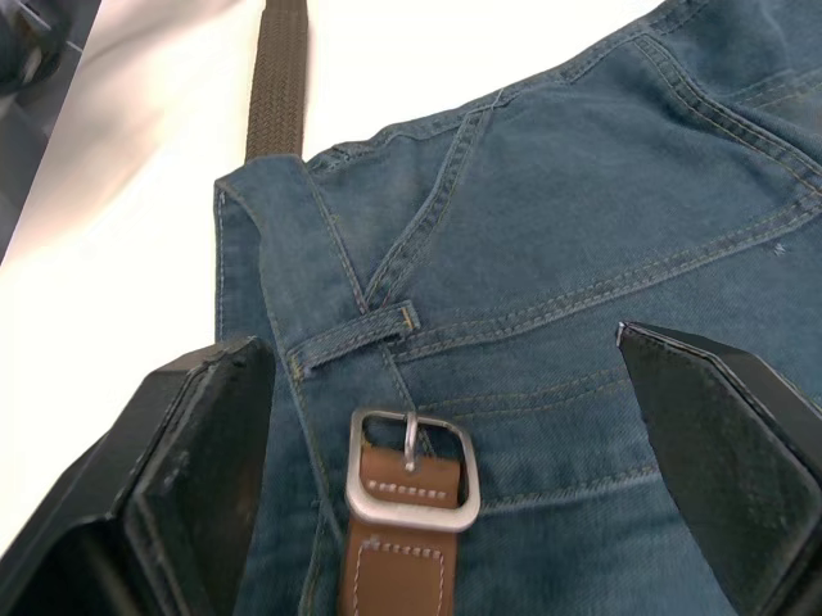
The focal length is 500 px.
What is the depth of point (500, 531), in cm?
15.7
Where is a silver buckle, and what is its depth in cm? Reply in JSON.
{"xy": [373, 510], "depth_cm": 13.6}
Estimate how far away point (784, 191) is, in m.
0.223
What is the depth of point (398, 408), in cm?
18.2
